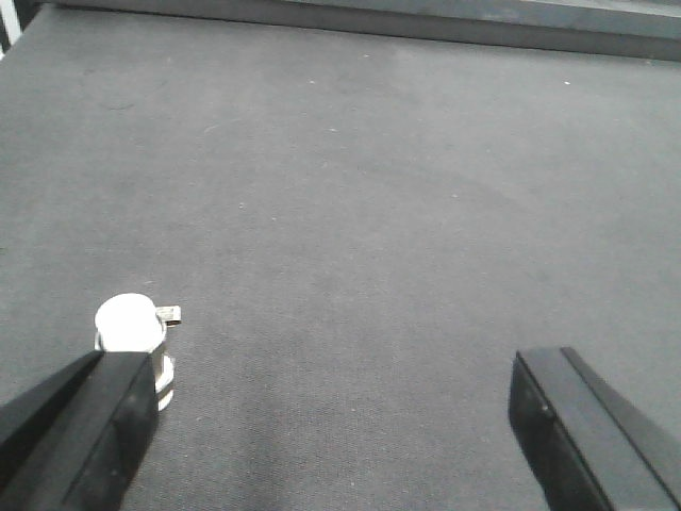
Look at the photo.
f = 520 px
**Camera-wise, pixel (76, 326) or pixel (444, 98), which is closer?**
Pixel (76, 326).

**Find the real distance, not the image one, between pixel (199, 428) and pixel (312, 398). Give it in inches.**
About 3.2 inches.

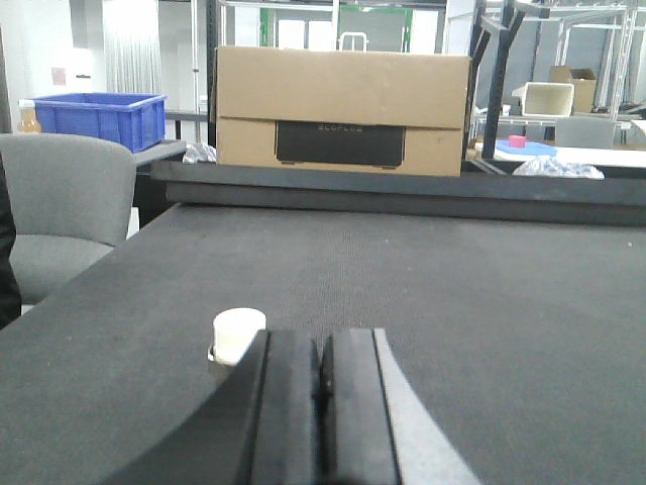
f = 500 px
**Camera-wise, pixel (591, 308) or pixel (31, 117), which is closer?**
Pixel (591, 308).

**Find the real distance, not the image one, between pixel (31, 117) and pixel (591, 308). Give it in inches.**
About 57.2 inches.

